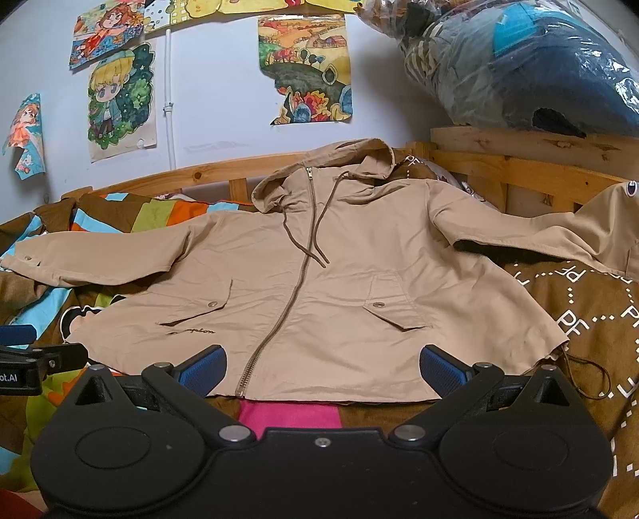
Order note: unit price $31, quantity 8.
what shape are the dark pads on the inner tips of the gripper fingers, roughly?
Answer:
The blue-faced pads are roughly rectangular blocks.
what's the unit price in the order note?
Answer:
$31
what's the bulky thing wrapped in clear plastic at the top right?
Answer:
It's a clear plastic bag stuffed with what looks like blue and dark fabric items.
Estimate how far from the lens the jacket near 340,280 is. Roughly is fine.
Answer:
About 47 cm from the camera.
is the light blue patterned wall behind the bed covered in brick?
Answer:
No, it's a plain painted wall.
